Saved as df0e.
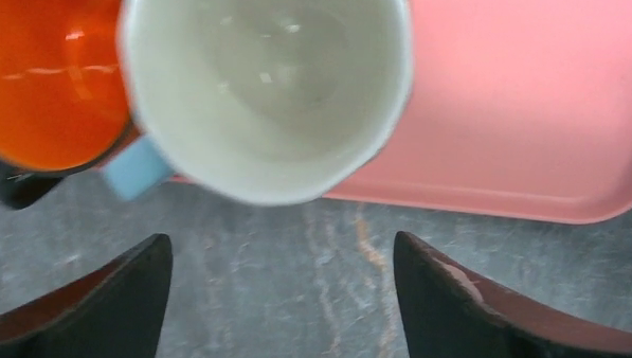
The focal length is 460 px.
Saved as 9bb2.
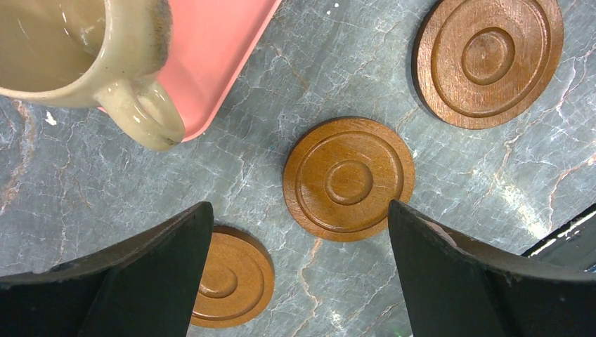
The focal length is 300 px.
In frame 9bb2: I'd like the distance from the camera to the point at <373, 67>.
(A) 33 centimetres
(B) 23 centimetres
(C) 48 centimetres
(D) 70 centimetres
B
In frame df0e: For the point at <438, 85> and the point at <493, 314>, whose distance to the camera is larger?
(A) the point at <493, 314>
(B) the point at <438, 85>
B
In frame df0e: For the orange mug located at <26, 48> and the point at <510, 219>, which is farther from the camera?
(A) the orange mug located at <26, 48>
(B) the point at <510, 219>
B
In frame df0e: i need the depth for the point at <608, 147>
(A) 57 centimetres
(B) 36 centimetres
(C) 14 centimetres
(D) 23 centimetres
D
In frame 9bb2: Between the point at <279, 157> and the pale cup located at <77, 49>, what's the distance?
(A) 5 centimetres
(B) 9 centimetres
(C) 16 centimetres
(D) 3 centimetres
C
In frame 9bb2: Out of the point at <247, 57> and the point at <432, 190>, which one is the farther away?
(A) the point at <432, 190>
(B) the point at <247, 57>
A
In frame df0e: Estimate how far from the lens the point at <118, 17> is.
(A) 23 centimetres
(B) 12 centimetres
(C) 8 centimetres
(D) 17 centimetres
A
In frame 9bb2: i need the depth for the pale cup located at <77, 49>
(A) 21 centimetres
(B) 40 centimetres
A
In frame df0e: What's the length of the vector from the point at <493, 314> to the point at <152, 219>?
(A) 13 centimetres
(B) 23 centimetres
B
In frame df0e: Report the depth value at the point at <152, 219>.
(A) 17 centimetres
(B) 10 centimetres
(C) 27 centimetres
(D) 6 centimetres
C
